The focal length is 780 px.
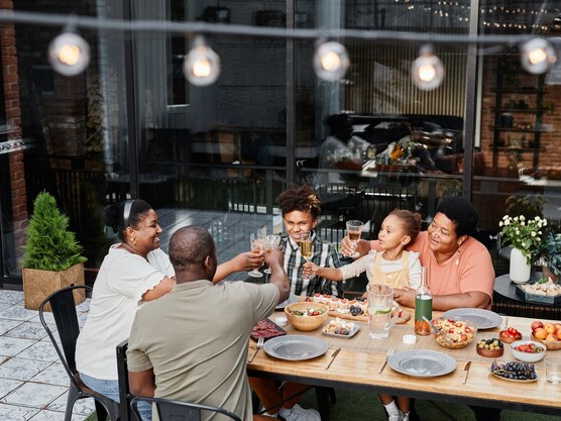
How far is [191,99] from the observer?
625cm

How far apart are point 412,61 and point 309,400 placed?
3.52 meters

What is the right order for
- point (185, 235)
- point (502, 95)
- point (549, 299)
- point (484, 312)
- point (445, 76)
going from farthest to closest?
point (502, 95)
point (445, 76)
point (549, 299)
point (484, 312)
point (185, 235)

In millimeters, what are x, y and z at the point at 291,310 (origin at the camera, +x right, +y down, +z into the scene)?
(48, 454, 3527)

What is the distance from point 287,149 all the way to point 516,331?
2.73 metres

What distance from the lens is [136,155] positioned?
19.9 ft

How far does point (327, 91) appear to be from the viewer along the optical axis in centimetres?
655

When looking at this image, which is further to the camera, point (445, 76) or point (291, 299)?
point (445, 76)

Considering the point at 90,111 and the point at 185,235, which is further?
the point at 90,111

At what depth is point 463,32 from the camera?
6.11 metres

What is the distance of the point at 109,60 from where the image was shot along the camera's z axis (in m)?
6.10

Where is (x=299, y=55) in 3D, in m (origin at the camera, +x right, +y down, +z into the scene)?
(0.15, -1.22, 6.11)

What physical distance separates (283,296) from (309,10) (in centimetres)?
354

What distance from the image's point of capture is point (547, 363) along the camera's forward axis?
2899 mm

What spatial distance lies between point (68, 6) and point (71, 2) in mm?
41

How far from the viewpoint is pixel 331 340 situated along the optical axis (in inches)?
130

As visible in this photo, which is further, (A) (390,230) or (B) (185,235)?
(A) (390,230)

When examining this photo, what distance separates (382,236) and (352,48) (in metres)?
3.31

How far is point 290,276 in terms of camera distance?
413 cm

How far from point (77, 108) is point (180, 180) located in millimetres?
1014

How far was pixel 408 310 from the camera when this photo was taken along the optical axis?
3665 mm

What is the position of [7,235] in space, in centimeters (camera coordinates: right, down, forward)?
(-226, 21, 645)

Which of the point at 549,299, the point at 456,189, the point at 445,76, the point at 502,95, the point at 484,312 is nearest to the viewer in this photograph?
the point at 484,312
